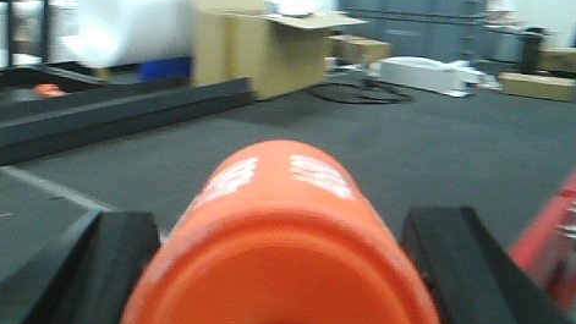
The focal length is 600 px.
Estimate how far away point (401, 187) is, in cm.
116.7
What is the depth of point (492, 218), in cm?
104.6
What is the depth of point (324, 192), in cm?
10.3
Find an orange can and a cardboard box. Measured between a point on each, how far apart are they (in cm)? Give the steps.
Orange can: pixel (279, 291), depth ≈ 8.9 cm
Cardboard box: pixel (279, 50), depth ≈ 186.1 cm
Offset in the image plane ≈ 11.3 cm
Depth offset = 186.1 - 8.9 = 177.2 cm
Straight-line distance = √(offset in the image plane² + depth offset²) = √(11.3² + 177.2²) = 177.6 cm
